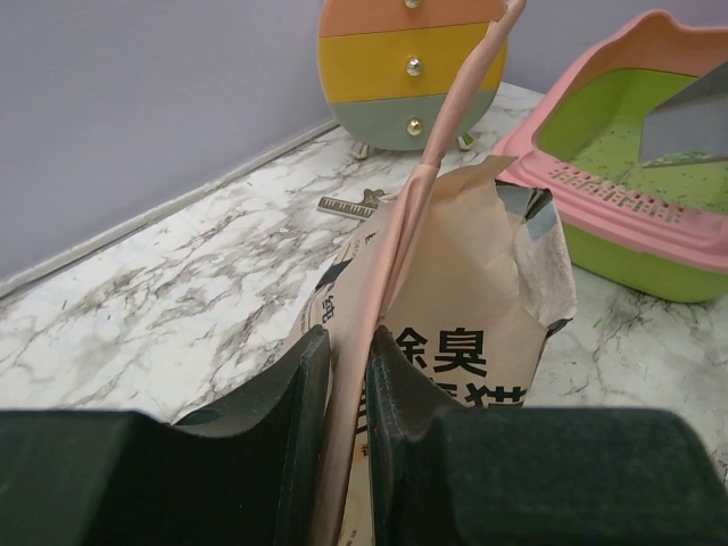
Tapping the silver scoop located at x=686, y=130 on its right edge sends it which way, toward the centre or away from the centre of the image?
Toward the centre

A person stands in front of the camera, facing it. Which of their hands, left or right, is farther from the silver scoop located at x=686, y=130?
Right

